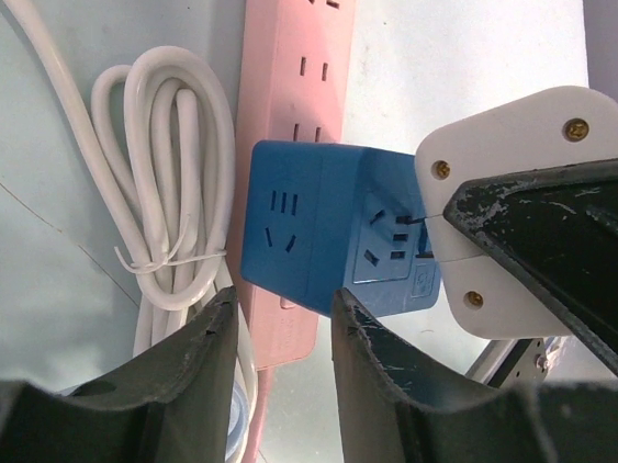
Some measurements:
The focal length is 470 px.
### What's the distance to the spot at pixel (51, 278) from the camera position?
From the viewpoint of this photo, the spot at pixel (51, 278) is 17.8 cm away.

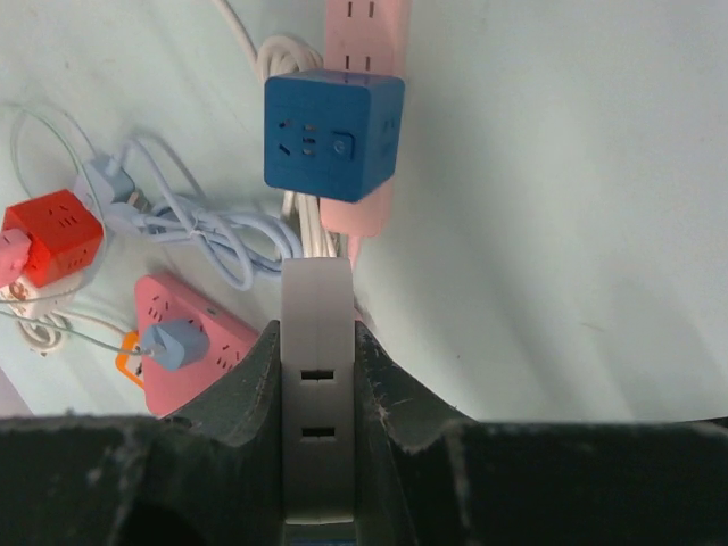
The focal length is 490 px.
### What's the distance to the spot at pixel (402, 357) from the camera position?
From the viewpoint of this photo, the spot at pixel (402, 357) is 39.2 cm away.

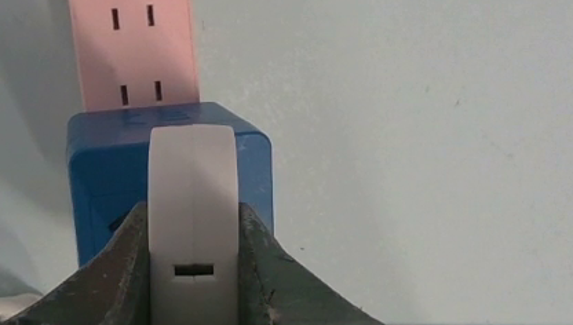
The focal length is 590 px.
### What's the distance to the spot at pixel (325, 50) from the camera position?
From the viewpoint of this photo, the spot at pixel (325, 50) is 27.1 cm away.

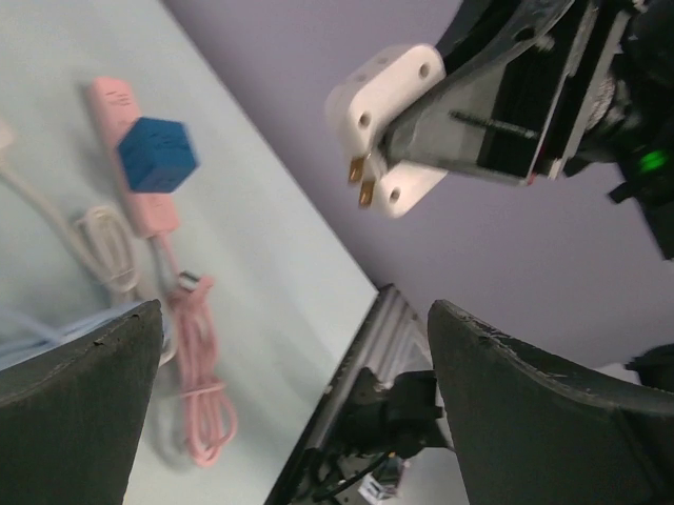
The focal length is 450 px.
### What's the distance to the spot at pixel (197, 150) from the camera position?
From the viewpoint of this photo, the spot at pixel (197, 150) is 62.4 cm away.

